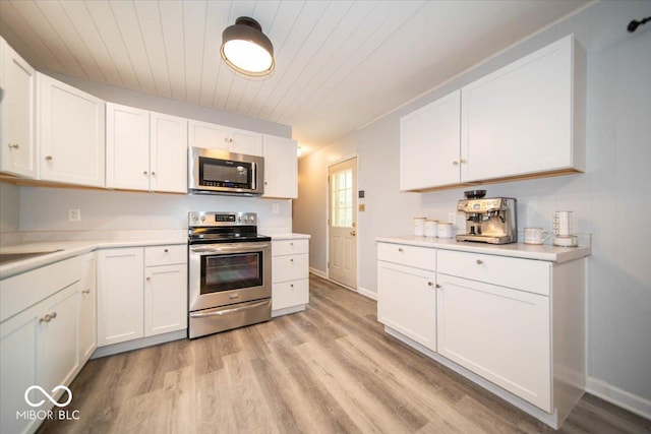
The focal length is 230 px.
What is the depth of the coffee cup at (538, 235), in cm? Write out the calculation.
Opposite edges: (523, 235), (550, 236)
Actual size ≈ 19.1 cm
Apparent size = √((550 - 523)² + (236 - 235)²) = 27 px
Depth = focal length · actual size / apparent size = 230 · 19.1 / 27 = 162.7 cm
